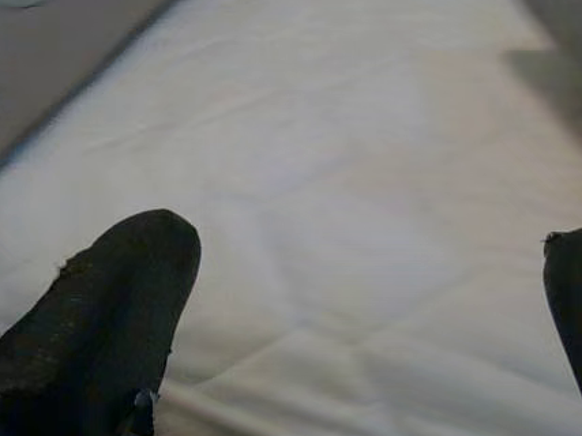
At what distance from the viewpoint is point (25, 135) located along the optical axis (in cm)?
47.6

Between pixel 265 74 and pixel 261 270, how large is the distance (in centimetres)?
20.6

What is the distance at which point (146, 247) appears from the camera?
0.087m

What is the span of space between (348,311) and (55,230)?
22.7 centimetres

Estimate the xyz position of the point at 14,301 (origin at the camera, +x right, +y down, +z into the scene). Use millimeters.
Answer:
(-193, 58, 401)

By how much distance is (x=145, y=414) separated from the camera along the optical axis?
79 millimetres

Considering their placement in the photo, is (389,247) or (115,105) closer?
(389,247)

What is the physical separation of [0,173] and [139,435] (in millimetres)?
442

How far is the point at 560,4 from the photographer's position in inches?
12.18

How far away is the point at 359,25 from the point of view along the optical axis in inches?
19.80

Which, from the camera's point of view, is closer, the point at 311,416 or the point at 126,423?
the point at 126,423

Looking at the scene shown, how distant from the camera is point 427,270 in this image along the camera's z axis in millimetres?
318

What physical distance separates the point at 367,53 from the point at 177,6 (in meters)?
0.258

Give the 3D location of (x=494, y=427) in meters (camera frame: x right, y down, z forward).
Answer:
(0.105, 0.108, 0.283)

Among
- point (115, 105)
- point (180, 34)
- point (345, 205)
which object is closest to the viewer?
point (345, 205)

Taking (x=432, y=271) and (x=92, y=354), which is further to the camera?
(x=432, y=271)

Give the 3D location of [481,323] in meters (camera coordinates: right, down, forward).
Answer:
(0.103, 0.057, 0.296)

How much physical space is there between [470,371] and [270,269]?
12.9 cm

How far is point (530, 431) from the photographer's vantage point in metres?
0.277

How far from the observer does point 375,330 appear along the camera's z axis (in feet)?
1.017

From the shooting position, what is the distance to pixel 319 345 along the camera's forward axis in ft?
1.033

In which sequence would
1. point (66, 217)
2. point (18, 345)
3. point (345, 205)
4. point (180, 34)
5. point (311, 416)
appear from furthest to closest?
point (180, 34) → point (66, 217) → point (345, 205) → point (311, 416) → point (18, 345)

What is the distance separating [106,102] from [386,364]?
0.345 metres
